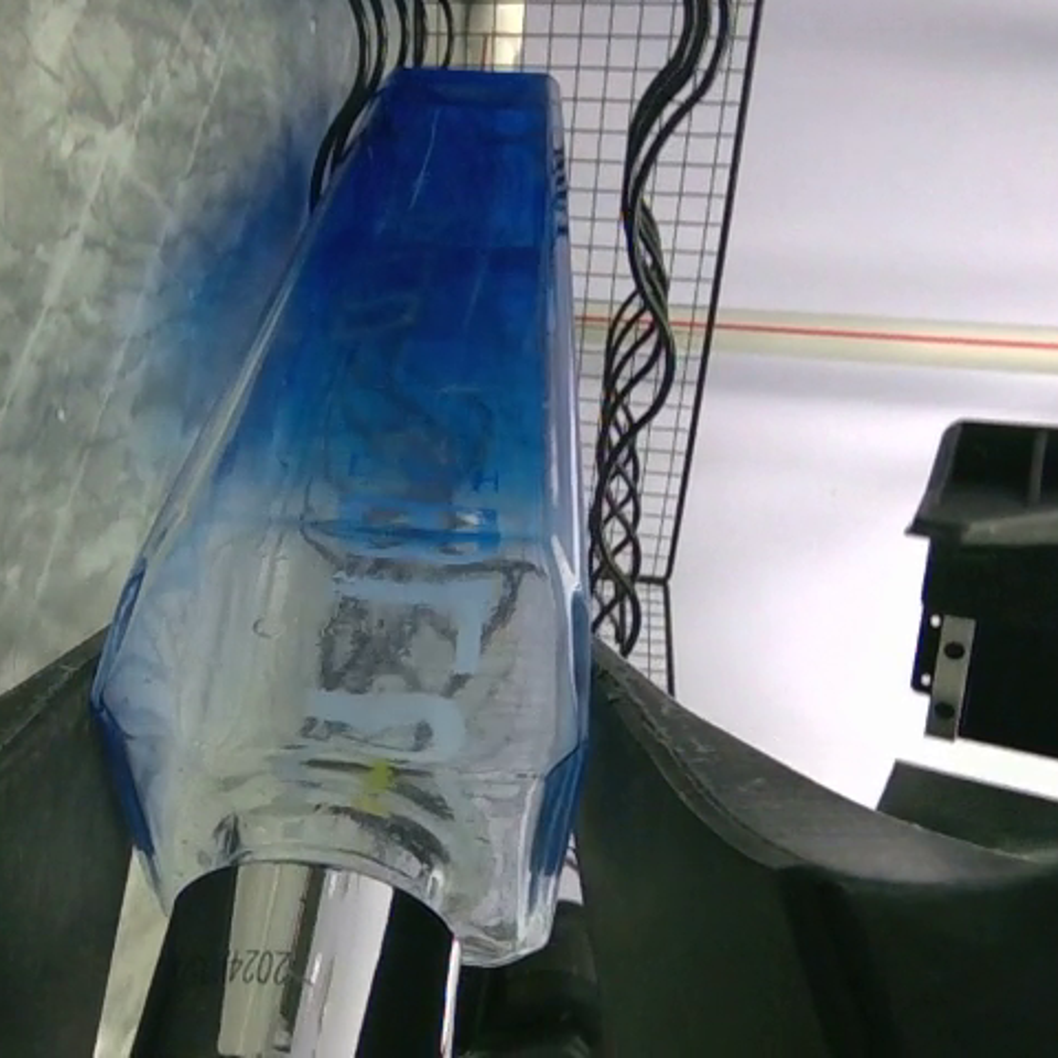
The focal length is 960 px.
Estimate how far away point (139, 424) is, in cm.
21.7
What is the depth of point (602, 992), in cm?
11.5
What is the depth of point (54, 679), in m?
0.115
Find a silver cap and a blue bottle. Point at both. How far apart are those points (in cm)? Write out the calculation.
Silver cap: pixel (309, 964), depth ≈ 10.1 cm
Blue bottle: pixel (342, 688), depth ≈ 11.3 cm
Difference in the image plane ≈ 2.8 cm
Depth difference = 11.3 - 10.1 = 1.2 cm
Distance = √(difference in the image plane² + depth difference²) = √(2.8² + 1.2²) = 3.0 cm
